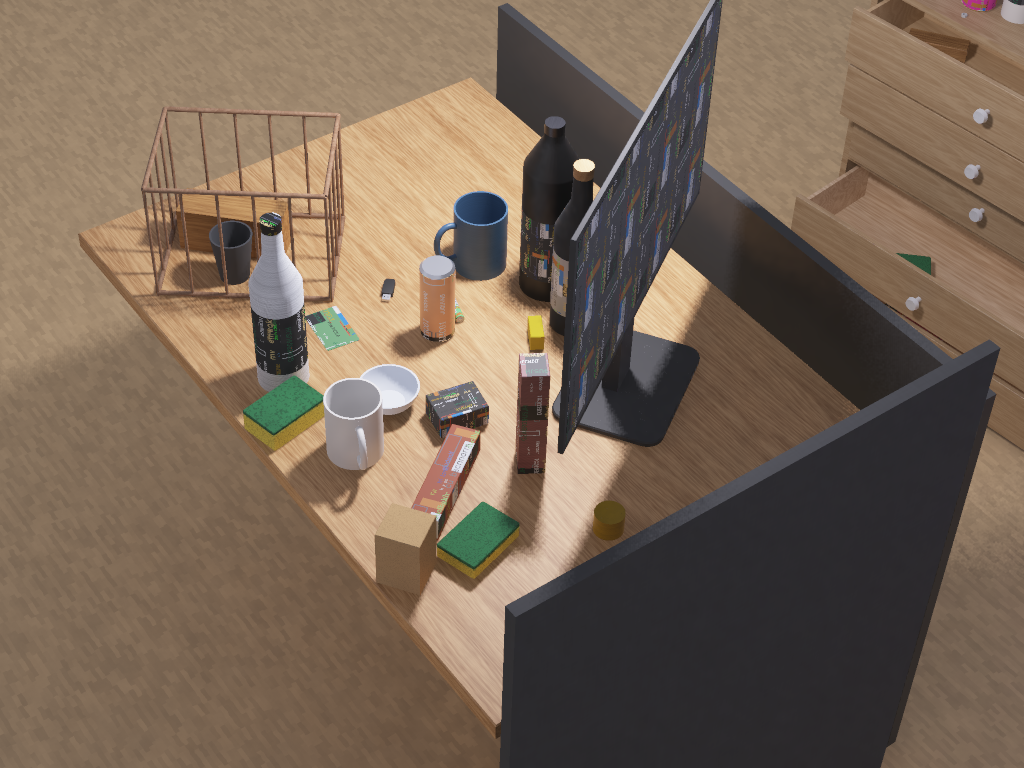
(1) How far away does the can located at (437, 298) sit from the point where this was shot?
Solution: 2.78 meters
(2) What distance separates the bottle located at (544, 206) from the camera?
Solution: 2.79 meters
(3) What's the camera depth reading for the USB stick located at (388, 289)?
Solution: 2.91 meters
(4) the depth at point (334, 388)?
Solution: 2.64 meters
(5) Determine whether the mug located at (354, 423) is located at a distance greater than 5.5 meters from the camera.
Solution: No
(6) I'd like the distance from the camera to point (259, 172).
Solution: 3.13 meters
